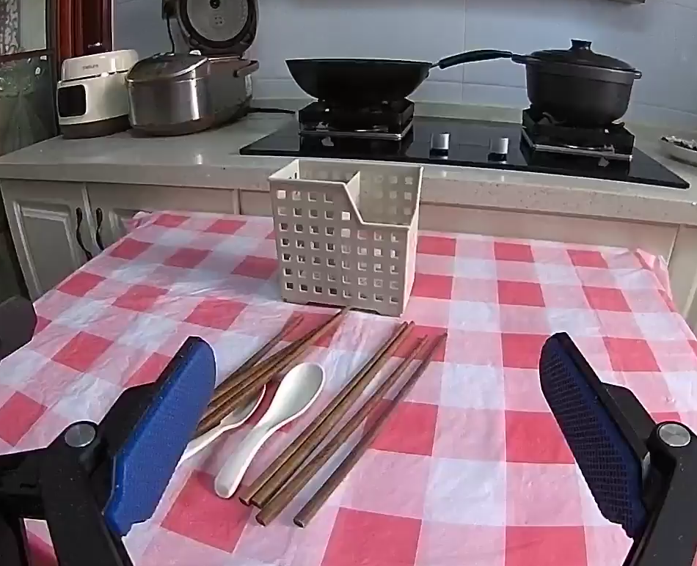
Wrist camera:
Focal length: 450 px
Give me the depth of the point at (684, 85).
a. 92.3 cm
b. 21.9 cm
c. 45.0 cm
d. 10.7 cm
a.
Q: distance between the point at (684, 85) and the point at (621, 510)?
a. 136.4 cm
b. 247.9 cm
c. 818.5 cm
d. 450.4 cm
a.
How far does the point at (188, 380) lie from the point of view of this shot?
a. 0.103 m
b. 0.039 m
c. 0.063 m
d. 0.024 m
a.
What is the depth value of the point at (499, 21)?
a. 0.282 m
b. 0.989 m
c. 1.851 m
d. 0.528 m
b.
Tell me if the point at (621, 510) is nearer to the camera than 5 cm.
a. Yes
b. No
b.
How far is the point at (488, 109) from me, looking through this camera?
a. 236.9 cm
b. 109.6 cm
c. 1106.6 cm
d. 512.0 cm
b.
